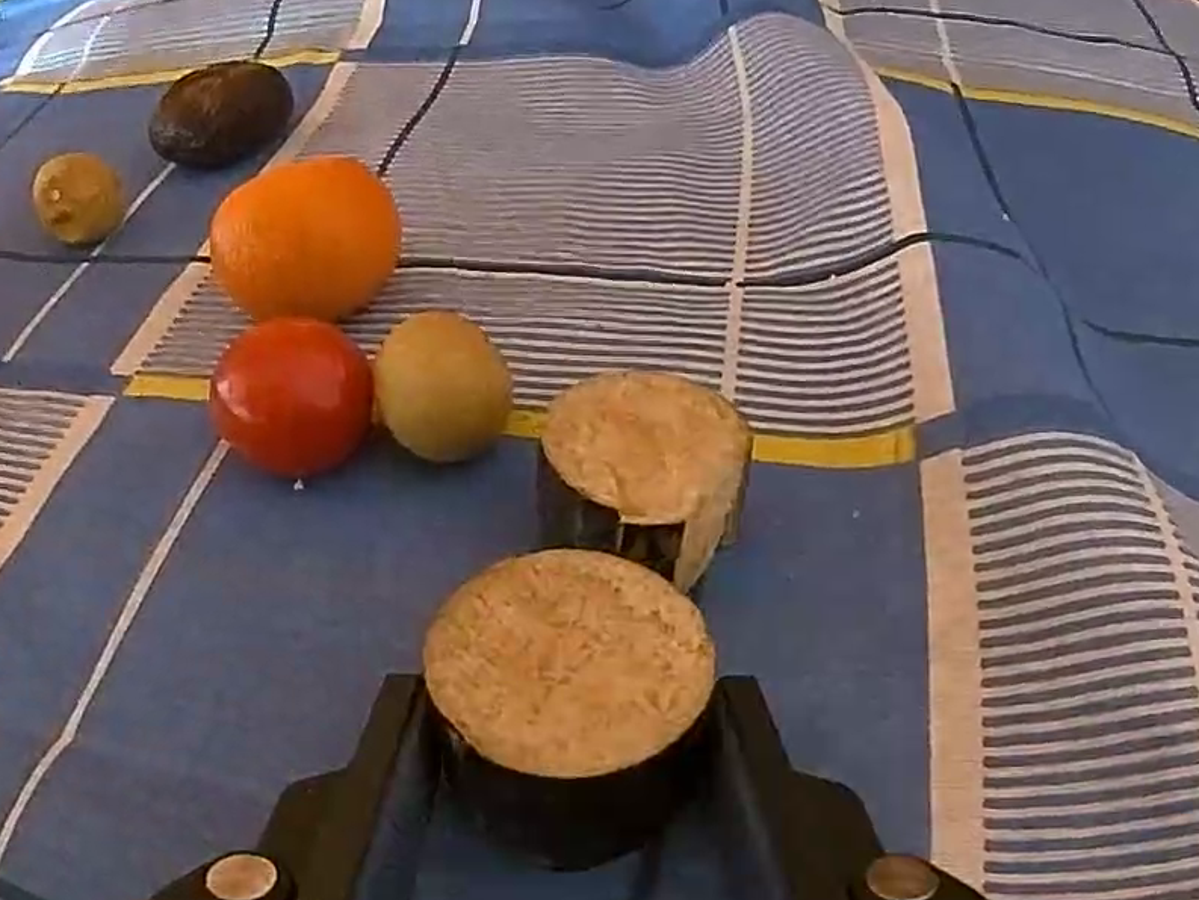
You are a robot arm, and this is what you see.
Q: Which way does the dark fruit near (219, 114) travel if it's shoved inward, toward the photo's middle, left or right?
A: right
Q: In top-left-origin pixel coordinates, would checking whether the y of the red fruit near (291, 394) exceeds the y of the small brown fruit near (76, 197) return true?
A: yes
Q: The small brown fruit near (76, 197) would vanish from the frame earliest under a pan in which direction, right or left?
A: right
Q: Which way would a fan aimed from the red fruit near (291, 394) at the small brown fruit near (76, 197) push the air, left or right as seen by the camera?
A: left
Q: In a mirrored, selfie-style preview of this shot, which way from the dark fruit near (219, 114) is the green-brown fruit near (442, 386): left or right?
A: left
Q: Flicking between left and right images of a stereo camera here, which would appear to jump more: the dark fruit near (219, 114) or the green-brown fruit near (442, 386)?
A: the green-brown fruit
